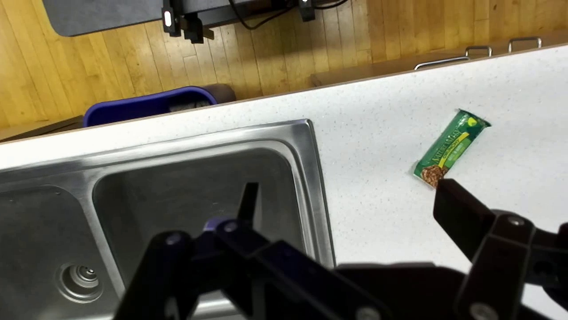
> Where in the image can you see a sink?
(312, 190)
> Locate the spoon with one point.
no spoon in view
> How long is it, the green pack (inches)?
roughly 5.1 inches
